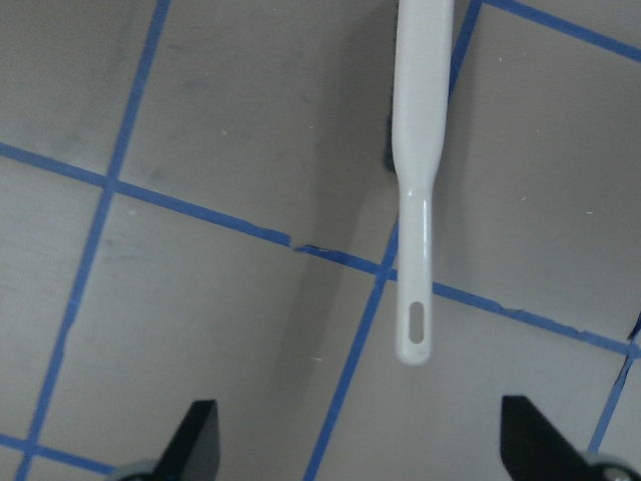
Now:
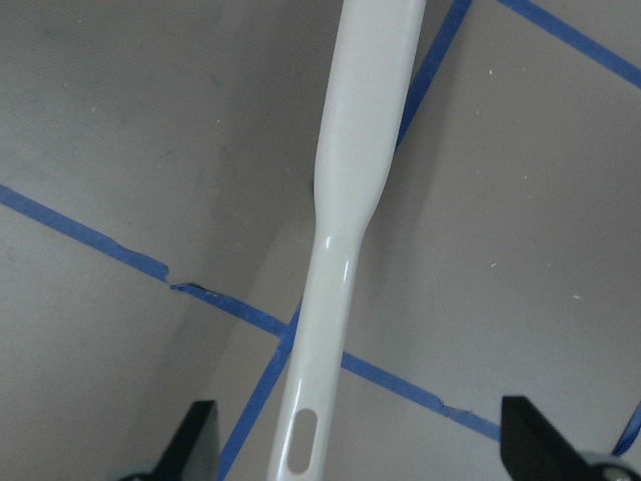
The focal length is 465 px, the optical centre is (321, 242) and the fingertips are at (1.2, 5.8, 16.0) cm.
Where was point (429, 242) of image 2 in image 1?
[473, 187]
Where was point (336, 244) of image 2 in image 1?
[416, 193]
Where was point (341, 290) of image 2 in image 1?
[424, 223]
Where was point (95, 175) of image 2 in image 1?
[231, 179]
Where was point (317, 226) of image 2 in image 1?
[400, 184]
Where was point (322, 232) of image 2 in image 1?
[404, 188]
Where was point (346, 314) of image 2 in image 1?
[430, 240]
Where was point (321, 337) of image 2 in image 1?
[417, 258]
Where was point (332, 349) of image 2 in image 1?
[425, 264]
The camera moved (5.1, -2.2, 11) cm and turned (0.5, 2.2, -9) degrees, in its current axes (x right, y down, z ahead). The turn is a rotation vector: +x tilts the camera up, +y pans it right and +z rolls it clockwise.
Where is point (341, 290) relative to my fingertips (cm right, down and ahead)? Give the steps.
Same point in image 1: (424, 223)
Lens distortion: small
Corrected for the turn = (424, 223) rotated by (-0.5, -2.2, 9) degrees = (407, 242)
Parallax in x = 407 − 341 = 66 px
Pixels from centre = 407 − 321 = 86 px
Depth = (focal length × move right − pixels from centre × move ahead) / parallax = (465 × 5.1 − 86 × 11) / 66 = (2371.5 − 946) / 66 = 1425.5 / 66 = 21.6 cm
Right of the camera = (x − centre x) × depth / focal length = (341 − 321) × 21.6 / 465 = 0.9 cm
Down from the camera = (y − centre y) × depth / focal length = (290 − 242) × 21.6 / 465 = 2.2 cm
From the fingertips = (right, down, depth) − fingertips = (0.9, 2.2, 21.6) − (1.2, 5.8, 16.0) = (-0.3, -3.6, 5.6) cm
Between the fingers? no
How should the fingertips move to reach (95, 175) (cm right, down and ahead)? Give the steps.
Same point in image 1: (231, 179)
Lens distortion: small
Corrected for the turn = (231, 179) rotated by (-0.5, -2.2, 9) degrees = (223, 168)
Parallax in x = 223 − 95 = 128 px
Pixels from centre = 223 − 321 = -98 px
Depth = (focal length × move right − pixels from centre × move ahead) / parallax = (465 × 5.1 − (-98) × 11) / 128 = (2371.5 − (-1078)) / 128 = 3449.5 / 128 = 26.9 cm
Right of the camera = (x − centre x) × depth / focal length = (95 − 321) × 26.9 / 465 = -13.1 cm
Down from the camera = (y − centre y) × depth / focal length = (175 − 242) × 26.9 / 465 = -3.9 cm
From the fingertips = (right, down, depth) − fingertips = (-13.1, -3.9, 26.9) − (1.2, 5.8, 16.0) = (-14.3, -9.7, 10.9) cm
Between the fingers? no
